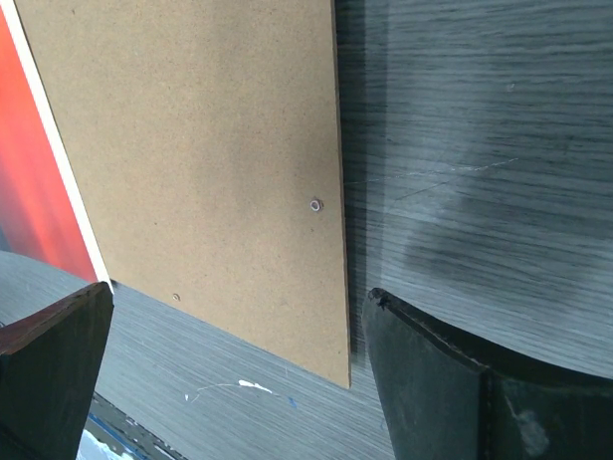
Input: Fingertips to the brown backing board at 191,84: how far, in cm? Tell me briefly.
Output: Around 8.9 cm to the brown backing board at 191,84.
